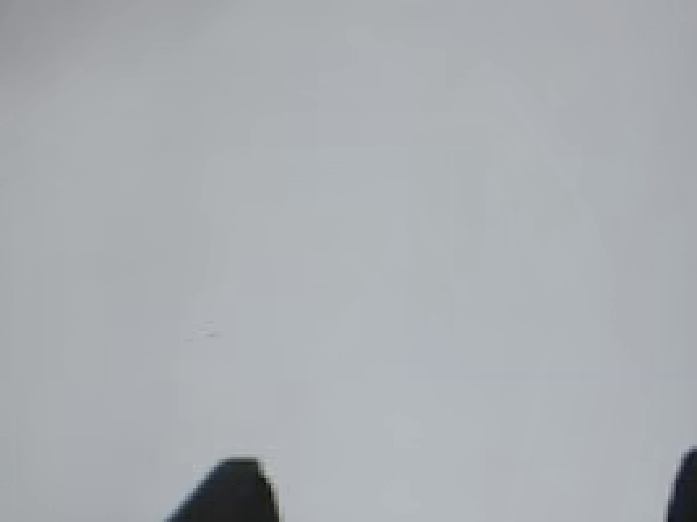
Question: I want to know how far the surface at (476, 228) is from the surface at (43, 343). Round it.
Answer: 0.13 meters

Question: How far would I have to move to get from the surface at (573, 69) to the surface at (97, 366) in a straight line? Round it.
Answer: 0.18 meters

Question: Checking: how far is the surface at (361, 108) from my camera right now? Round it.
Answer: 0.42 meters

Question: Give me the depth of the surface at (97, 366). Round it.
Answer: 0.37 meters

Question: How far does the camera sit from the surface at (573, 69)? Round it.
Answer: 0.42 meters

Question: The surface at (32, 233) is how far from the camera? Round it.
Answer: 0.40 meters

Question: Let me check the distance from the surface at (189, 92) to the surface at (32, 233). Round it.
Answer: 0.07 meters

